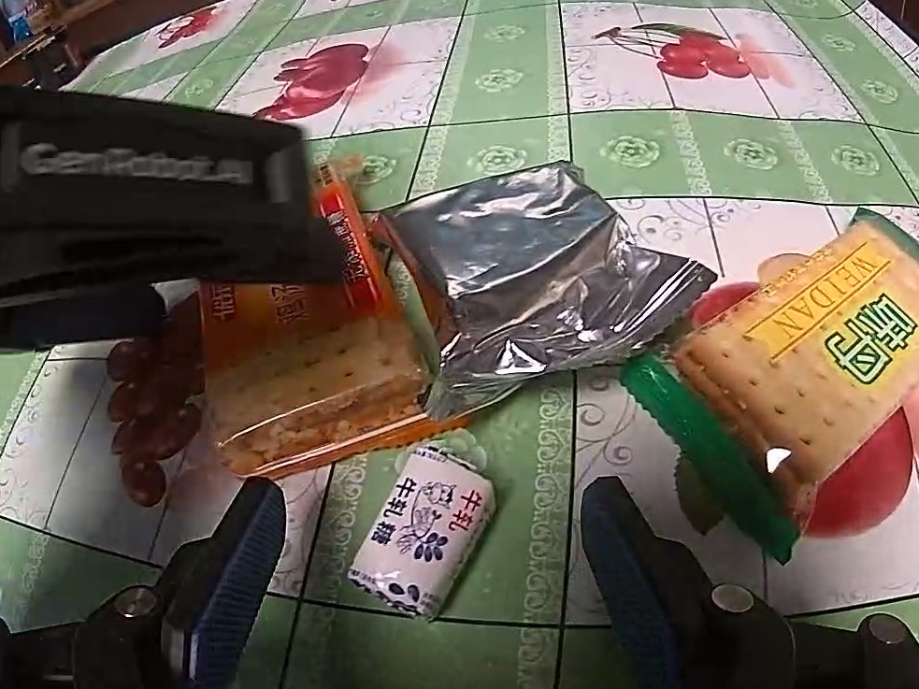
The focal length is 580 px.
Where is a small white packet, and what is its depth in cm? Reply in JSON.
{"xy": [409, 561], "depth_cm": 11.1}
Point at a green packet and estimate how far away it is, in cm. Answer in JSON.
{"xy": [866, 341], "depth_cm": 11.0}
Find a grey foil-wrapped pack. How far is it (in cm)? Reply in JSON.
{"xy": [544, 282], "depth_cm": 13.5}
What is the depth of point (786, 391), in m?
0.109
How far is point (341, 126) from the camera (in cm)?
25.3
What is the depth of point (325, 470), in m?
0.143
